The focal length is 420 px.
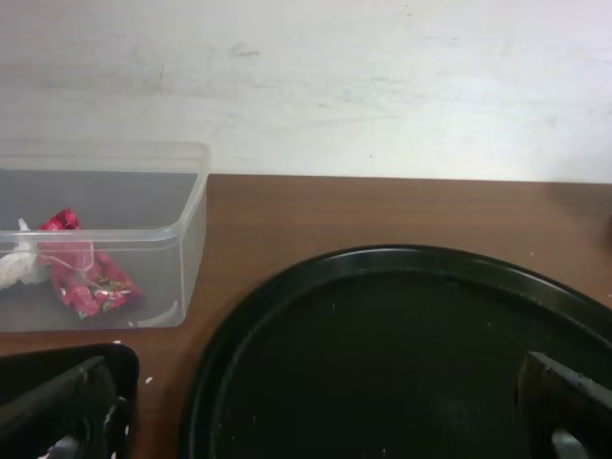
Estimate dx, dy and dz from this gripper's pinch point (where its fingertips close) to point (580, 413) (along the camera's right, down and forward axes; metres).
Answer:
(0.047, -0.001, -0.023)

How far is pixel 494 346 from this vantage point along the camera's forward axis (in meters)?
0.335

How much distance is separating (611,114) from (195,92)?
2.007ft

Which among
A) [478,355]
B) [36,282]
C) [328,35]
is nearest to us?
[36,282]

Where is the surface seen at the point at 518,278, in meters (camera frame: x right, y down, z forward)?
(0.205, 0.047, 0.391)

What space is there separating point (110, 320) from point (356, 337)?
0.198 meters

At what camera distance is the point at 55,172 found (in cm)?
44.2

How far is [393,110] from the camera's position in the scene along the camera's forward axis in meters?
0.590

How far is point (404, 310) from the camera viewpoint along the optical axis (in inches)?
14.58

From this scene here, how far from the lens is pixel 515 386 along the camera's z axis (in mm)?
301

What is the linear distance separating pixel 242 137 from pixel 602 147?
556mm

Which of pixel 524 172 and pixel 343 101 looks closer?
pixel 343 101

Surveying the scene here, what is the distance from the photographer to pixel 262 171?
2.055 feet

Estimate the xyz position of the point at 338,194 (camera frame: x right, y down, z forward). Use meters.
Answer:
(0.046, -0.049, 0.579)

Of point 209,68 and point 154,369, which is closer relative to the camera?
point 154,369

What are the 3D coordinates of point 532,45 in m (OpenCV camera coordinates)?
(0.311, -0.253, 0.554)

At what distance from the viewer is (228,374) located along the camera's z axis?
0.300 meters

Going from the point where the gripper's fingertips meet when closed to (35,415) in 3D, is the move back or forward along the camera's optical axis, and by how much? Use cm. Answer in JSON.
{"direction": "back", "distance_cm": 2.4}

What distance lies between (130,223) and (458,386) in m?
0.374

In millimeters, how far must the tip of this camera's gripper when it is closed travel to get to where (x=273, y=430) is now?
196

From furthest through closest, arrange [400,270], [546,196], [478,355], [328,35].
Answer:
[546,196]
[328,35]
[400,270]
[478,355]

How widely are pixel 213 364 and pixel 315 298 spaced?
0.116 metres

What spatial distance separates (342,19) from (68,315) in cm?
45.9

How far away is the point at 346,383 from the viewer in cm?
29.9

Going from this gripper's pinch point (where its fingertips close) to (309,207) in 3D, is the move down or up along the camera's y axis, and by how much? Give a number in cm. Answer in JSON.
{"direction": "up", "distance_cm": 6.3}

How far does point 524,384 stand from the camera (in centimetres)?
9.1

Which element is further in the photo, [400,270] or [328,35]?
[328,35]
